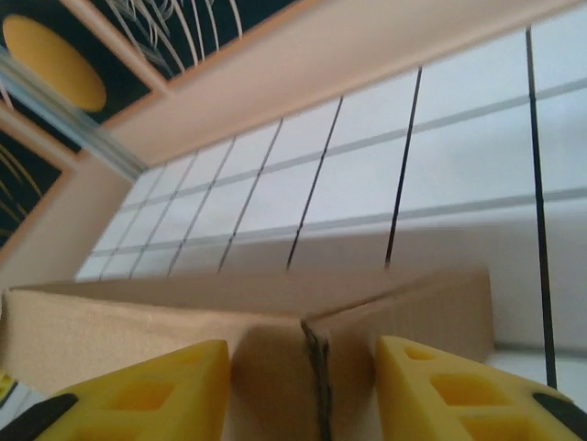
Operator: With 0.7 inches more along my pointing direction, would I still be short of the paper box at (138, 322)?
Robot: yes
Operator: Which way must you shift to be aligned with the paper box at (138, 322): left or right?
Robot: left
